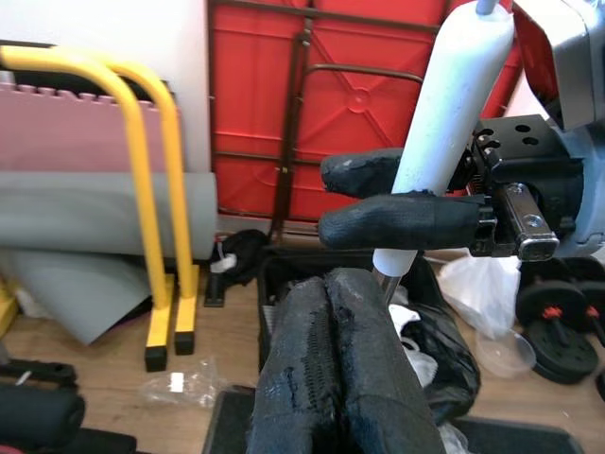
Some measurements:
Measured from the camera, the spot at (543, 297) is 43.7 inches away.
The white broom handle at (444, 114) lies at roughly 5.5 inches from the camera.
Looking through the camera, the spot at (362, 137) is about 41.7 inches away.
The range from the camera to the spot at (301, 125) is 40.8 inches.
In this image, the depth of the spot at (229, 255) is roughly 47.0 inches.
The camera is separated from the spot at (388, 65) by 37.8 inches.
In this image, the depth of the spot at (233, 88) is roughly 38.8 inches.
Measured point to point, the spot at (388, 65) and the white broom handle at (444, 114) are 35.8 inches apart.
